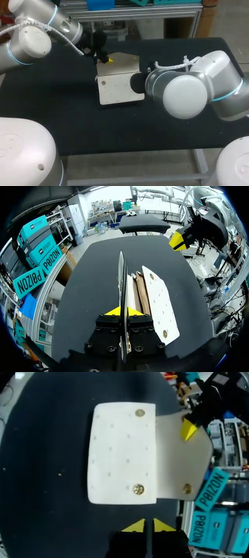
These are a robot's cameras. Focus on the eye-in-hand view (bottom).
Is the brass snap at [186, 488] less than 43 cm from the camera?
1. Yes
2. No
1.
Find the depth of the spot at pixel [136, 519].
1. 21.2 cm
2. 33.4 cm
3. 52.6 cm
2.
depth from camera for the spot at pixel [128, 394]
1. 67.9 cm
2. 33.5 cm
2.
What's the straight distance from the spot at pixel [128, 394] over to the spot at pixel [201, 524]?
1. 357.2 cm
2. 55.5 cm
3. 192.0 cm
4. 103.2 cm
4.
Nearer to camera: the spot at pixel [201, 524], or the spot at pixel [53, 471]?
1. the spot at pixel [201, 524]
2. the spot at pixel [53, 471]
2.
How far does the spot at pixel [119, 410] lie from the point of view of this shot?
1. 42.9 cm
2. 21.8 cm
3. 30.5 cm
2.
